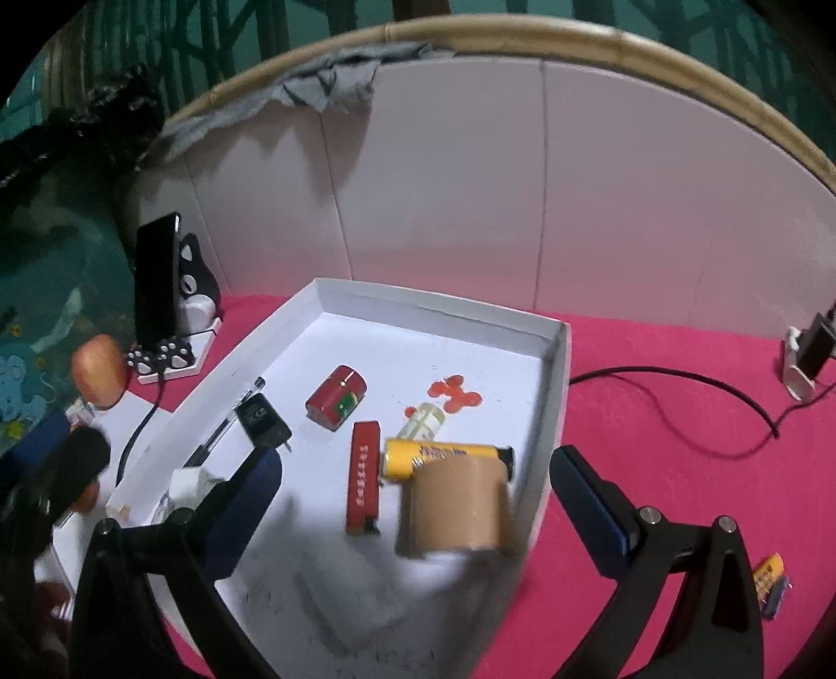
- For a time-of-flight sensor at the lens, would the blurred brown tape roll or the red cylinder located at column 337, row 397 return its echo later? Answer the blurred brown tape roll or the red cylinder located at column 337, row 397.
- the red cylinder
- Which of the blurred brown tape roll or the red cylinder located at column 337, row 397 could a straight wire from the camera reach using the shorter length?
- the blurred brown tape roll
